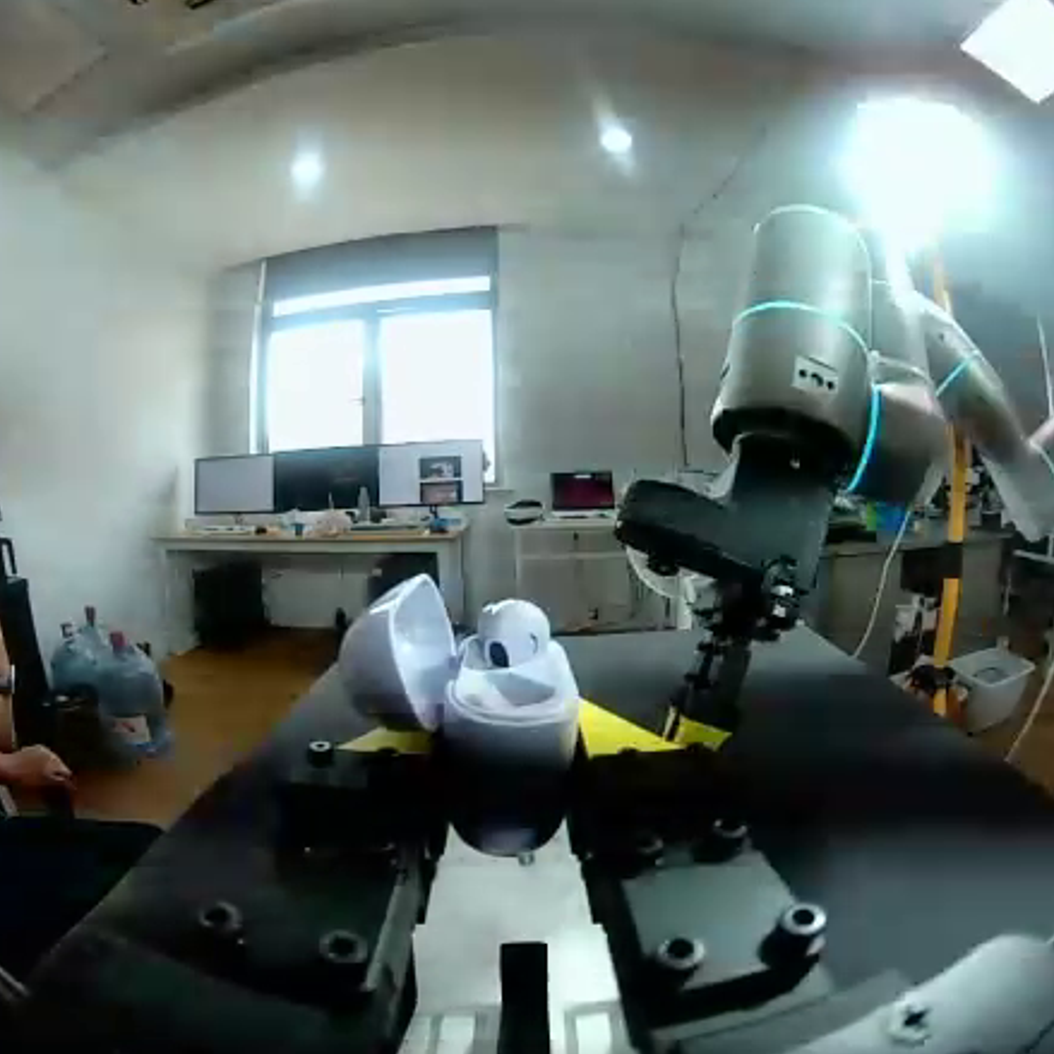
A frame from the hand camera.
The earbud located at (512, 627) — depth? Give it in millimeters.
Estimated at 109 millimeters.

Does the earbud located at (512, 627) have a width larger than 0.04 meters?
No

